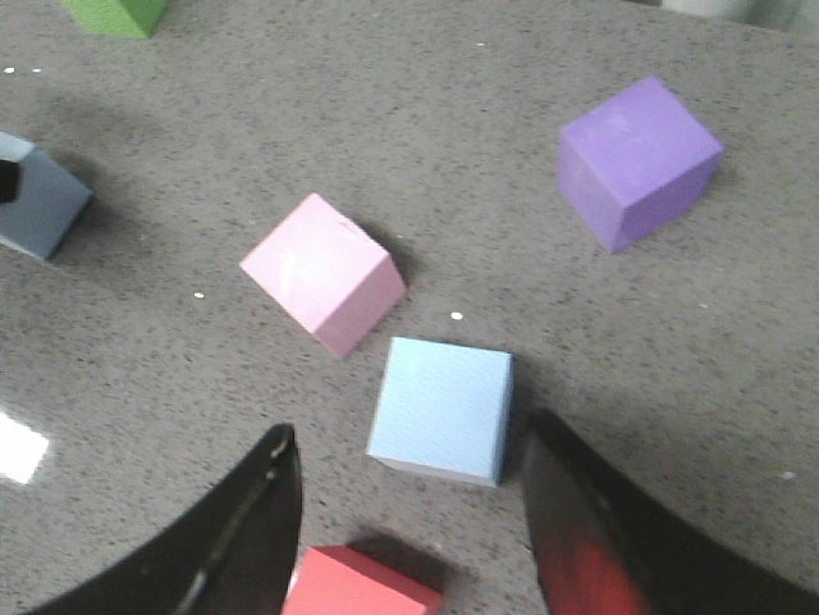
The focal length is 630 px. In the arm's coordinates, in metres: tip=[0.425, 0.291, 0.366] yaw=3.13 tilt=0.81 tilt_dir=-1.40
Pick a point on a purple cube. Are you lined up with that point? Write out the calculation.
Purple cube: pixel (637, 156)
Going straight down, the gripper lands at: (511, 543)
Offset right in the image ≈ 0.087 m
Offset up in the image ≈ 0.183 m
Image right, in the arm's axes = (cos(yaw), sin(yaw)) = (cos(3.13), sin(3.13)) = (-1.000, 0.012)
Image up, in the arm's axes = (-sin(yaw), cos(yaw)) = (-0.012, -1.000)
Move = offset right × image right + offset up × image up = 0.087 × (-1.000, 0.012) + 0.183 × (-0.012, -1.000) = (-0.089, -0.182) m
Goal = tip + move = (0.425, 0.291) + (-0.089, -0.182) = (0.336, 0.109) m
Length of the move = √((-0.089)² + (-0.182)²) = 0.203 m
Lined up (within 0.02 m)? 0.203 ≥ 0.02, so no
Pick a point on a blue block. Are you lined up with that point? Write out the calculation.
Blue block: pixel (442, 415)
Going straight down, the gripper lands at: (511, 543)
Offset right in the image ≈ -0.023 m
Offset up in the image ≈ 0.053 m
Image right, in the arm's axes = (cos(yaw), sin(yaw)) = (cos(3.13), sin(3.13)) = (-1.000, 0.012)
Image up, in the arm's axes = (-sin(yaw), cos(yaw)) = (-0.012, -1.000)
Move = offset right × image right + offset up × image up = -0.023 × (-1.000, 0.012) + 0.053 × (-0.012, -1.000) = (0.022, -0.053) m
Goal = tip + move = (0.425, 0.291) + (0.022, -0.053) = (0.447, 0.238) m
Length of the move = √(0.022² + (-0.053)²) = 0.057 m
Lined up (within 0.02 m)? 0.057 ≥ 0.02, so no
